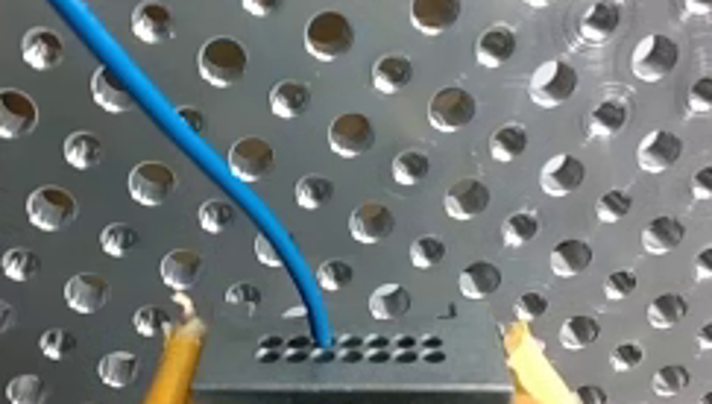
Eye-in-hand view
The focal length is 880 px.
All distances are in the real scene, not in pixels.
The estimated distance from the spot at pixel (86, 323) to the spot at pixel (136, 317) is 10mm.
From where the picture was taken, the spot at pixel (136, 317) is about 184mm away.
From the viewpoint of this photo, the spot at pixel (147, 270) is 180mm away.
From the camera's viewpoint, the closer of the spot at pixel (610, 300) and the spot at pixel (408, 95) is the spot at pixel (408, 95).
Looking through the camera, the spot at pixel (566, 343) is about 202mm away.
